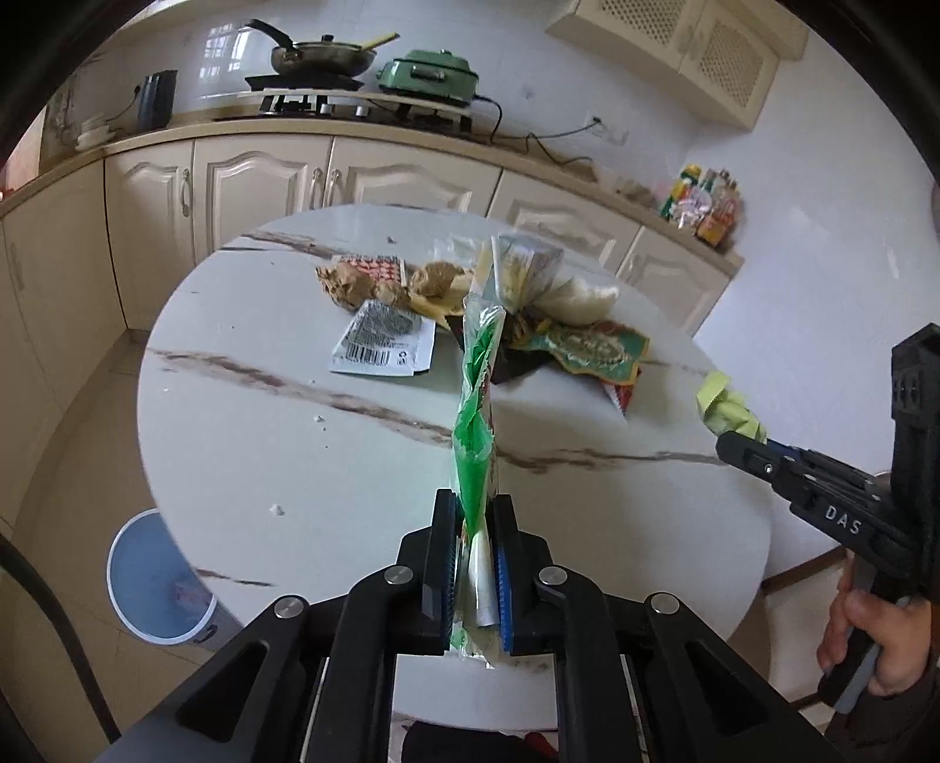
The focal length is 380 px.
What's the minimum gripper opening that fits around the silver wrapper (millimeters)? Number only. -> 72
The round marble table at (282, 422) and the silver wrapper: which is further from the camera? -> silver wrapper
